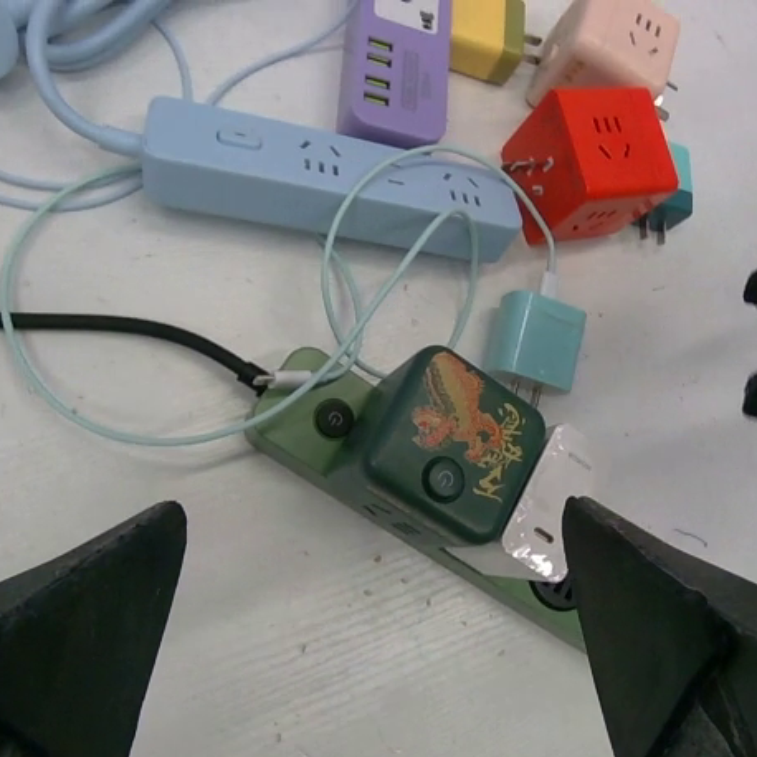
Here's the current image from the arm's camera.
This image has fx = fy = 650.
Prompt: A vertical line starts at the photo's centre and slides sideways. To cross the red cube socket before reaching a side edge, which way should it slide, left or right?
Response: right

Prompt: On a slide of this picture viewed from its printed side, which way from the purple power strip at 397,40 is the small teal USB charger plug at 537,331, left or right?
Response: right

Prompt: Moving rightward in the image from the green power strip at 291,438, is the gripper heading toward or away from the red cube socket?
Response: toward

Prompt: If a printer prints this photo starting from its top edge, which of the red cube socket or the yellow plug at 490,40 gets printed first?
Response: the yellow plug

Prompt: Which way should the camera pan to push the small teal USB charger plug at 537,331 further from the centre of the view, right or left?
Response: left

